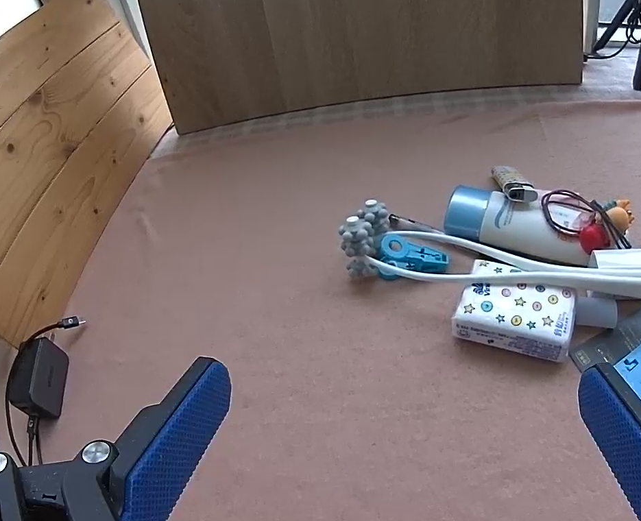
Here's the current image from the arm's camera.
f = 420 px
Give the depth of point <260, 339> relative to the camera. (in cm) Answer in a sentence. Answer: The camera is separated from point <260, 339> by 31.4 centimetres.
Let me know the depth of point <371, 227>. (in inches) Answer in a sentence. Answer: From where the picture was taken, point <371, 227> is about 11.5 inches away.
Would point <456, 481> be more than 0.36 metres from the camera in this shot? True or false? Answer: false
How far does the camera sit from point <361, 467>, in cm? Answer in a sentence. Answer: Point <361, 467> appears at a camera distance of 23.4 centimetres.
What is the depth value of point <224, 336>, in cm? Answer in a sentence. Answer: Point <224, 336> has a depth from the camera of 32.6 centimetres.
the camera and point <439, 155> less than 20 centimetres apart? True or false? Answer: false
